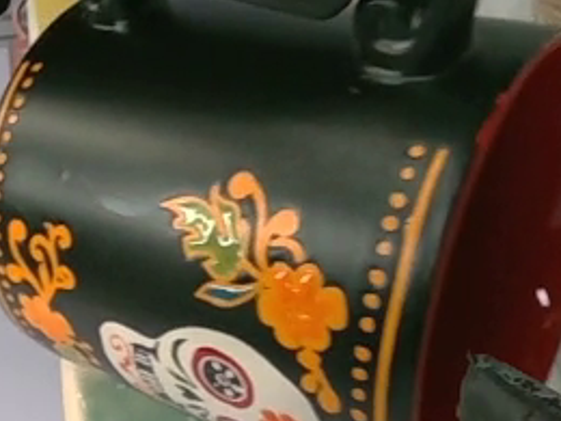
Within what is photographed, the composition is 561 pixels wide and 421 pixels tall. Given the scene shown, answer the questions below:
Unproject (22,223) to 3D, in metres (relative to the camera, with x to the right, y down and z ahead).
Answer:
(-0.057, 0.003, 0.200)

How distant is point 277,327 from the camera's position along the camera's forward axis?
0.557ft

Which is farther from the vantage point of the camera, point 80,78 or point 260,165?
point 80,78

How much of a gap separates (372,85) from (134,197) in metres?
0.051

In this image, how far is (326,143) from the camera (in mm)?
167

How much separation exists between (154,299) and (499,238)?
0.083 metres

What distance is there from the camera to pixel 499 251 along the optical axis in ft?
0.715

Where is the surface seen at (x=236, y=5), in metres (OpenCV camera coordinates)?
(-0.010, -0.042, 0.195)

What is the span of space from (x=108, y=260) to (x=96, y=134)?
0.026 metres

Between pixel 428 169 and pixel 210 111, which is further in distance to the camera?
pixel 210 111

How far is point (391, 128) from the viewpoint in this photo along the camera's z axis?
164 mm

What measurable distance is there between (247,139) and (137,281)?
0.122ft

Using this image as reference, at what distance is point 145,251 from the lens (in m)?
0.182

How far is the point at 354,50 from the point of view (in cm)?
17.3

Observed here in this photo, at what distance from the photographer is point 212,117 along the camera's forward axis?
7.05 inches

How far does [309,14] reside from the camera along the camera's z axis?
6.45 inches

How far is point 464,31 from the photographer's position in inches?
6.44

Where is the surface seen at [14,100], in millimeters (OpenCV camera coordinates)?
(-60, -24, 204)

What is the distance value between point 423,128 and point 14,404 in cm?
67.0

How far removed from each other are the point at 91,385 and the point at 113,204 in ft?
0.338
